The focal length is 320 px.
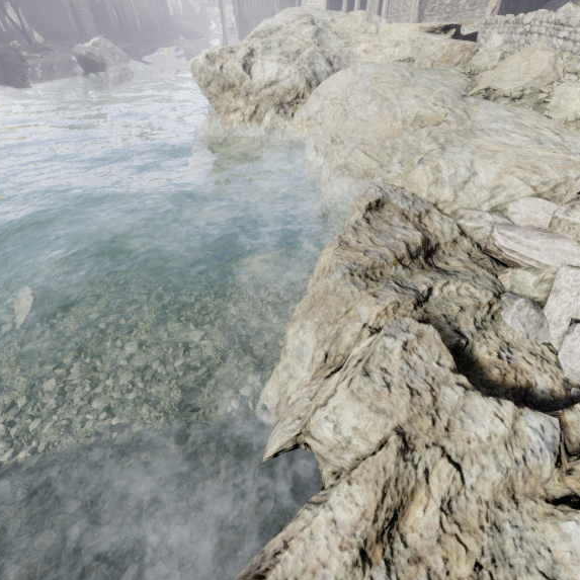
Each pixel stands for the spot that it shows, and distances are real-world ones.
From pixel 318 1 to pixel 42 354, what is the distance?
38201mm

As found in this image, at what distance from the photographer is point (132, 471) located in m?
3.34

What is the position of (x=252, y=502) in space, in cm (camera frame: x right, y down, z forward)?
(-33, 192, 292)

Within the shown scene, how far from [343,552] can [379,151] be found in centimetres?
636

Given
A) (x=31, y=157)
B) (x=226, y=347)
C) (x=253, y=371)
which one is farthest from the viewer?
(x=31, y=157)

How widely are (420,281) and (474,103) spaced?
210 inches

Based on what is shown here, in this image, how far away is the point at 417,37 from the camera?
940 centimetres

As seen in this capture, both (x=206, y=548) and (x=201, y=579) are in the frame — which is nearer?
(x=201, y=579)

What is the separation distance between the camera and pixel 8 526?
307 cm

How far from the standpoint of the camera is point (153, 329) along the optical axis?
5.00 meters

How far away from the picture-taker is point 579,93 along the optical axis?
4871mm

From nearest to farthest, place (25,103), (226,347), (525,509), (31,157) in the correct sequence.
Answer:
(525,509) → (226,347) → (31,157) → (25,103)

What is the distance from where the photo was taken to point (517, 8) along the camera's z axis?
1752 centimetres

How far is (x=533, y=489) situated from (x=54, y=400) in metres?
4.95

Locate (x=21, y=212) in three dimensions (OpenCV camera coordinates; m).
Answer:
(-7.34, -2.13, 9.01)

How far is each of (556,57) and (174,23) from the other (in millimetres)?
94384

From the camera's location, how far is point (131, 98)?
77.5 ft

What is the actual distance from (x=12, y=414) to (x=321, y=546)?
4383 millimetres

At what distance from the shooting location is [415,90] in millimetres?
6626

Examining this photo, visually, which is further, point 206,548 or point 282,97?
point 282,97

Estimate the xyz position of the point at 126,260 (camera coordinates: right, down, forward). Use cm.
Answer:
(-333, -59, 665)

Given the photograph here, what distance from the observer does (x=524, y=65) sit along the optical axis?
637 centimetres

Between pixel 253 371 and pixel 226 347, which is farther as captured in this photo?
pixel 226 347
